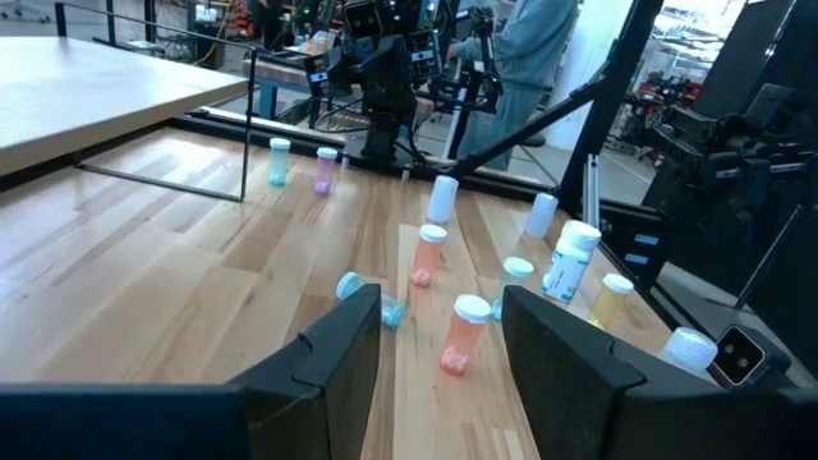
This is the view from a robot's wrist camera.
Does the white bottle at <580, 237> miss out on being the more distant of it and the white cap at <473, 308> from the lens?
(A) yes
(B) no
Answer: (B) no
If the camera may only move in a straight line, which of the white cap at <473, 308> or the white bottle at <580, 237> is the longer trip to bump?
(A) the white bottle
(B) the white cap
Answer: (A) the white bottle
